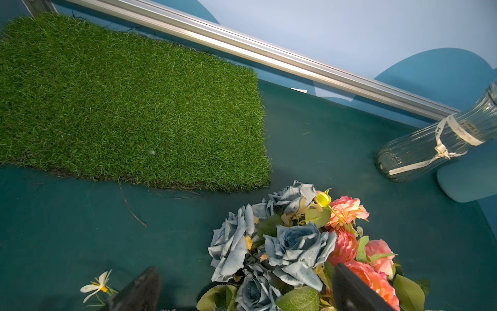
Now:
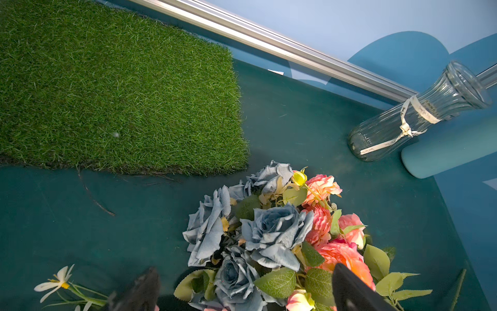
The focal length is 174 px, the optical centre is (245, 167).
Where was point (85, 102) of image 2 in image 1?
[128, 122]
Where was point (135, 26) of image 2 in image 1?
[172, 54]
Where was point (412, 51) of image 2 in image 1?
[448, 67]
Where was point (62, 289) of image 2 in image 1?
[101, 292]
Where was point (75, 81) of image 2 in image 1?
[121, 105]
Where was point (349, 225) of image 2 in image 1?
[377, 253]
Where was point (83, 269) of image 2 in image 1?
[119, 275]
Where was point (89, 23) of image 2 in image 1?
[135, 54]
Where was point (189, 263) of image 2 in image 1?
[213, 279]
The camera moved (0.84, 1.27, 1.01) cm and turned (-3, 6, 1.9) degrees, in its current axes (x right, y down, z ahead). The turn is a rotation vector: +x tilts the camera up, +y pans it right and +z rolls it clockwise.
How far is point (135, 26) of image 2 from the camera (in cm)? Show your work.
Same point in image 1: (172, 54)
Lens distortion: small, but non-square pixels can throw off triangulation
Estimated depth ≈ 34.1 cm
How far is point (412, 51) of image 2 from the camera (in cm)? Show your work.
Same point in image 1: (448, 67)
Lens distortion: small, but non-square pixels can throw off triangulation
Estimated depth ≈ 43.9 cm
